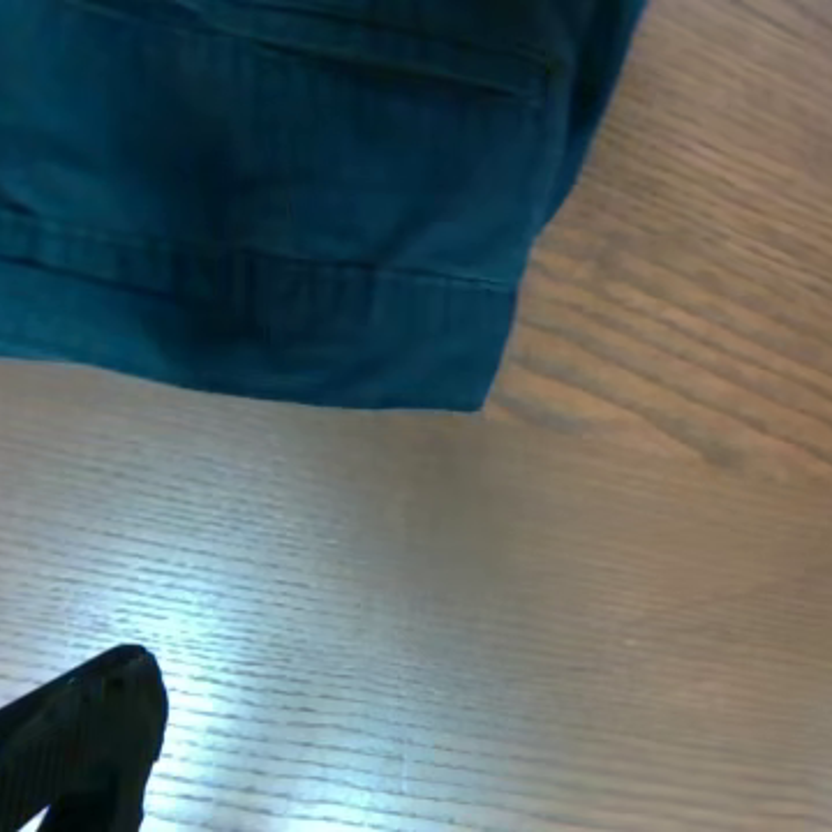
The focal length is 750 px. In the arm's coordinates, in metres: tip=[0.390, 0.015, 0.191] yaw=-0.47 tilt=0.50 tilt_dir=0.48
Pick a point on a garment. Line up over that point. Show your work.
Garment: at (209, 195)
Spot straight below the gripper: (352, 476)
Error right in the image ≈ -0.043 m
Error up in the image ≈ 0.083 m
Image right, in the arm's axes = (cos(yaw), sin(yaw)) = (cos(-0.47), sin(-0.47)) = (0.892, -0.453)
Image up, in the arm's axes = (-sin(yaw), cos(yaw)) = (0.453, 0.892)
Move = error right × image right + error up × image up = -0.043 × (0.892, -0.453) + 0.083 × (0.453, 0.892) = (-0.001, 0.094) m
Goal = tip + move = (0.390, 0.015) + (-0.001, 0.094) = (0.389, 0.109) m
Distance to move = √((-0.001)² + 0.094²) = 0.094 m
Lined up before moving (within 0.02 m)? 0.094 ≥ 0.02, so no
